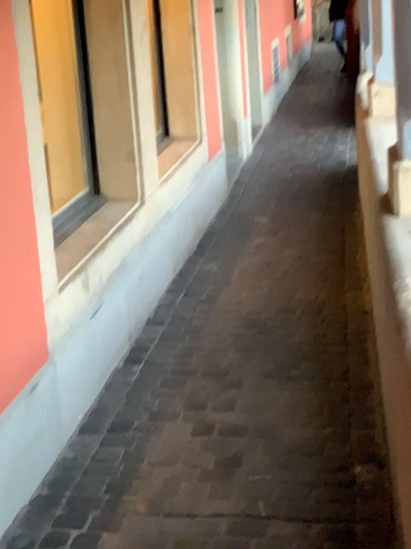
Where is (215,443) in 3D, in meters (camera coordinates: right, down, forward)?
(0.03, 0.54, 3.09)

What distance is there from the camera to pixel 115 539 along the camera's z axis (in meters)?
2.61

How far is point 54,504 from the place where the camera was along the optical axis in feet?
9.13

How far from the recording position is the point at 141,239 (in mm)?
4268

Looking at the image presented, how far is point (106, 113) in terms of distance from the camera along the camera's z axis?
4106mm

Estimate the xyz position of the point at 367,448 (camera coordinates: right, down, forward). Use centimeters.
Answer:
(51, 54, 300)

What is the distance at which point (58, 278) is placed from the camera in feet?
11.1

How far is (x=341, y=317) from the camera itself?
4114mm

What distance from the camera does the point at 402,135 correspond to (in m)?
2.95

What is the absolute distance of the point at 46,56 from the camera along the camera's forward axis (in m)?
3.54

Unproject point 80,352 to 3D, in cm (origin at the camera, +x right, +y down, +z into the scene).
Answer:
(-45, 27, 335)

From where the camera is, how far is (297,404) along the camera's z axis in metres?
3.35
